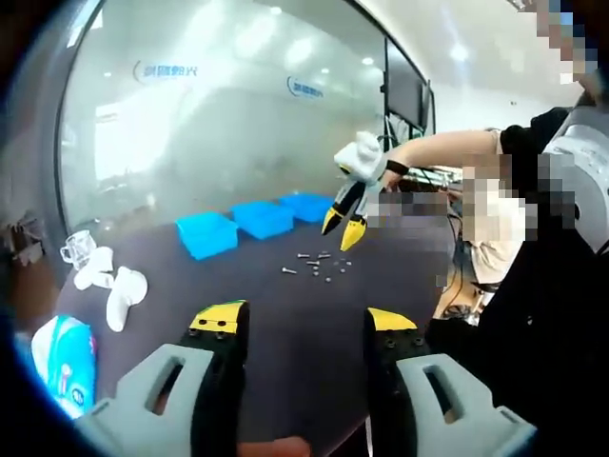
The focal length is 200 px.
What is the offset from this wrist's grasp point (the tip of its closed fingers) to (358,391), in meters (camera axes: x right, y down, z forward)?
(0.050, 0.115, 0.015)

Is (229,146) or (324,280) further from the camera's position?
(229,146)

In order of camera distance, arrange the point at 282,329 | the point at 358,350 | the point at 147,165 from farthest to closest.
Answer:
1. the point at 147,165
2. the point at 282,329
3. the point at 358,350

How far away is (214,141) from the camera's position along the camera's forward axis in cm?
61.5

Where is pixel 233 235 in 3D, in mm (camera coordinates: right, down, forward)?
(-166, 32, 423)

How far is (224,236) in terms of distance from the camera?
0.405m

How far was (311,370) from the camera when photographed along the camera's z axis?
0.167m

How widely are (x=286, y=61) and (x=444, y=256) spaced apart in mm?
957

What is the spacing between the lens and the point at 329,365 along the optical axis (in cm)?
17.4

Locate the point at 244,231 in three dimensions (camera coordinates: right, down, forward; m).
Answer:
(-0.173, 0.028, 0.517)

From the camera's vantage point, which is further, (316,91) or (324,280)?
(316,91)

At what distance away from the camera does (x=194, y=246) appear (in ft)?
1.165

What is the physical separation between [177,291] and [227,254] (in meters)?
0.147

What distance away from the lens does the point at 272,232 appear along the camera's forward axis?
0.498 meters

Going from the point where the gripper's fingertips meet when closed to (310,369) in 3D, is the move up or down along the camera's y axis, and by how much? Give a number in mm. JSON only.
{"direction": "down", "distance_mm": 104}

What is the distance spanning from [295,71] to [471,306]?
1800mm

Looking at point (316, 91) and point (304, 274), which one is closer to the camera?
point (304, 274)

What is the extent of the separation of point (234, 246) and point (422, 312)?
0.391m

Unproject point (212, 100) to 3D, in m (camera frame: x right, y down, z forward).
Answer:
(-0.337, -0.422, 0.554)

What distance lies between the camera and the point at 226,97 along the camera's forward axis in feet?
1.928

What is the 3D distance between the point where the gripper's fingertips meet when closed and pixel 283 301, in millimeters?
167

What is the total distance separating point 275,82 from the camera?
2.302 feet

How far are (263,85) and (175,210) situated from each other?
58.8 cm

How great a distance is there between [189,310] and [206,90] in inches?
26.51

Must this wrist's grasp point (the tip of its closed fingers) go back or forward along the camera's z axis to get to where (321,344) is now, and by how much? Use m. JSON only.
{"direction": "forward", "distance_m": 0.078}

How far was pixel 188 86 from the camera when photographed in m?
0.470

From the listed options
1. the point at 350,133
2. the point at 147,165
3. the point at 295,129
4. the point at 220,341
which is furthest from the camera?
the point at 350,133
